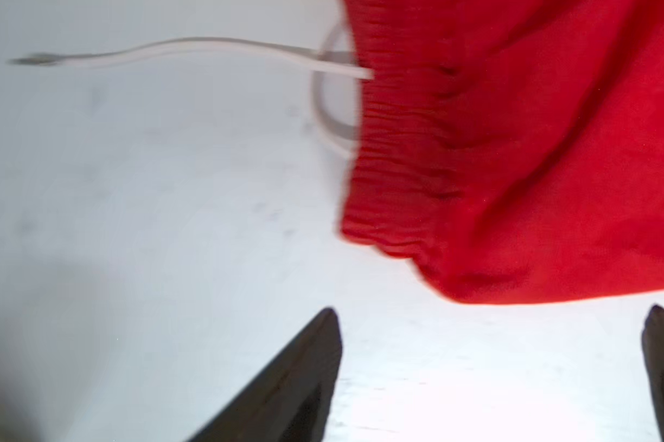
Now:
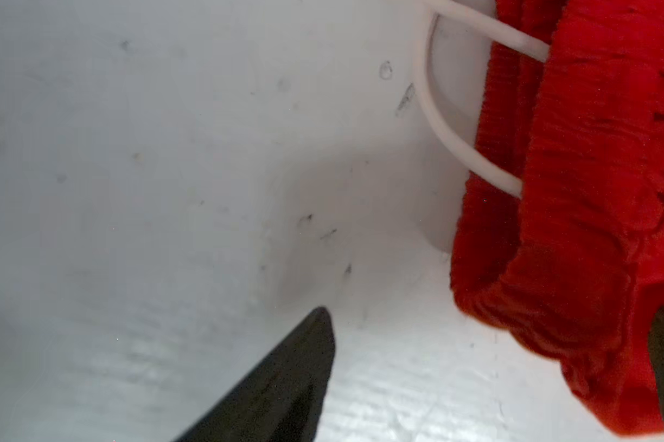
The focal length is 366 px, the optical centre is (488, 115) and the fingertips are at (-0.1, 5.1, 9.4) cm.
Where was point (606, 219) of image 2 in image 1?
[403, 166]
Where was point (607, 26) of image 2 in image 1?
[395, 52]
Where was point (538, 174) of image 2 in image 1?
[363, 149]
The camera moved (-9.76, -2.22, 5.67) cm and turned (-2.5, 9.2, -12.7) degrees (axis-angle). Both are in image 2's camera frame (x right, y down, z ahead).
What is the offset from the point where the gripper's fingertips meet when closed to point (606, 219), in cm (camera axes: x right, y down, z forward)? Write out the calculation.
Same point in image 1: (403, 166)
Lens distortion: small
Without the rotation = (403, 166) rotated by (2.5, -9.2, 12.7) degrees = (331, 125)
Disparity in x = 331 − 606 = -275 px
Pixels from centre = 331 − 488 = -157 px
Depth = (focal length × move right − pixels from centre × move ahead) / disparity = (366 × (-9.76) − (-157) × 5.67) / (-275) = (-3572.16 − (-890.19)) / (-275) = -2681.97 / (-275) = 9.8 cm
Right of the camera ≈ 3.1 cm
Down from the camera ≈ 2.6 cm
From the fingertips = (right, down, depth) − fingertips = (3.1, 2.6, 9.8) − (-0.1, 5.1, 9.4) = (3.2, -2.5, 0.4) cm
Between the fingers? no
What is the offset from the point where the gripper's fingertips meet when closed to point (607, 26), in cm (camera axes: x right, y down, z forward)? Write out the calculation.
Same point in image 1: (395, 52)
Lens distortion: small
Without the rotation = (395, 52) rotated by (2.5, -9.2, 12.7) degrees = (348, 5)
Disparity in x = 348 − 607 = -259 px
Pixels from centre = 348 − 488 = -140 px
Depth = (focal length × move right − pixels from centre × move ahead) / disparity = (366 × (-9.76) − (-140) × 5.67) / (-259) = (-3572.16 − (-793.8)) / (-259) = -2778.36 / (-259) = 10.7 cm
Right of the camera ≈ 3.5 cm
Down from the camera ≈ -2.4 cm
From the fingertips = (right, down, depth) − fingertips = (3.5, -2.4, 10.7) − (-0.1, 5.1, 9.4) = (3.6, -7.5, 1.3) cm
Between the fingers? no
